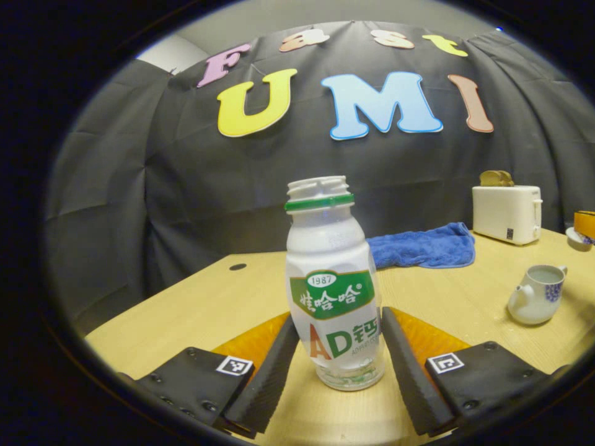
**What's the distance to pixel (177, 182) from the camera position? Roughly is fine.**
about 0.65 meters

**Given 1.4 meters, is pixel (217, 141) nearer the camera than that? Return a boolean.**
true

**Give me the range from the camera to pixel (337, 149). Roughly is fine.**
about 0.51 meters

